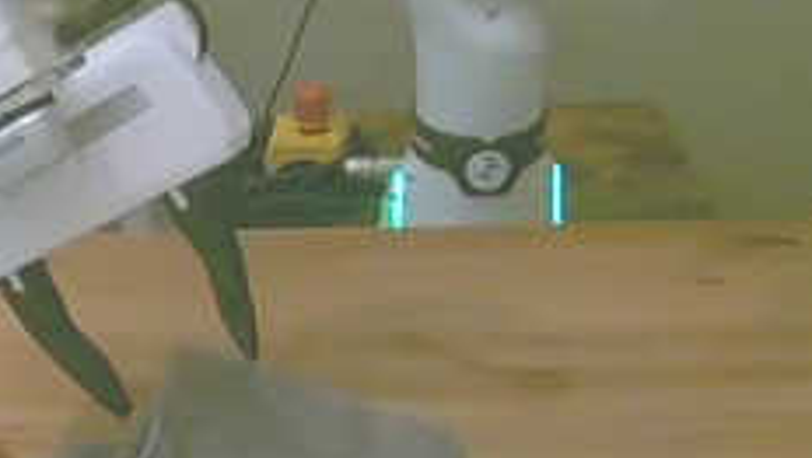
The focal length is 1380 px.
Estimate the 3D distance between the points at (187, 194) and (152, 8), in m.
0.092
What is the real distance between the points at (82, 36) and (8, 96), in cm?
4.7
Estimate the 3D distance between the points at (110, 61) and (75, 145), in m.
0.048
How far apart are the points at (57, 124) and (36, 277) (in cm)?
9.0
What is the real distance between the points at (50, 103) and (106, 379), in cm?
15.9
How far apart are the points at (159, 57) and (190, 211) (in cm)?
7.9
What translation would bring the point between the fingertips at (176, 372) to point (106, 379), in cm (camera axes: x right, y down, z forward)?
-3.9, 0.4, 1.2
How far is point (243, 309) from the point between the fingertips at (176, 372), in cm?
5.3
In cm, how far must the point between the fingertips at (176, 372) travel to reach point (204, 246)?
8.1
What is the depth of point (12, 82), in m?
0.664
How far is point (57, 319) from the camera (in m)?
0.740
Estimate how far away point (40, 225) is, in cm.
71.2
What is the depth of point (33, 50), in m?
0.667
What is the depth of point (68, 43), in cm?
68.1
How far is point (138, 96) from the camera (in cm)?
67.3
